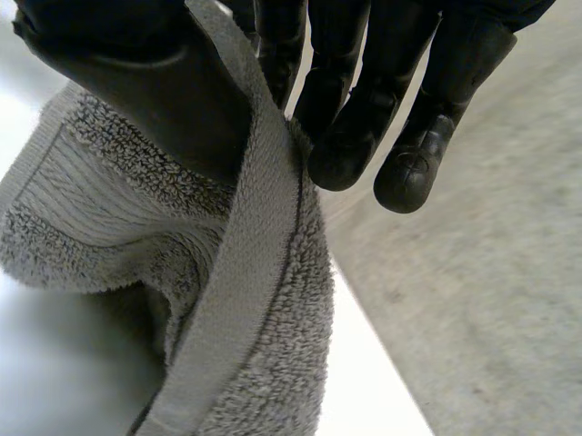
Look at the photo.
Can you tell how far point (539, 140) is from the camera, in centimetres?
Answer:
60.7
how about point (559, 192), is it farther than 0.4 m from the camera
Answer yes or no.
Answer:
Yes.
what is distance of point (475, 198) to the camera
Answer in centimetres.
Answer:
64.6
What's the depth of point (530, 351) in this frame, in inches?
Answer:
22.6
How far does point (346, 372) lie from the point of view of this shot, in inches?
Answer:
20.5
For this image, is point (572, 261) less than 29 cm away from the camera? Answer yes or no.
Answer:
No.
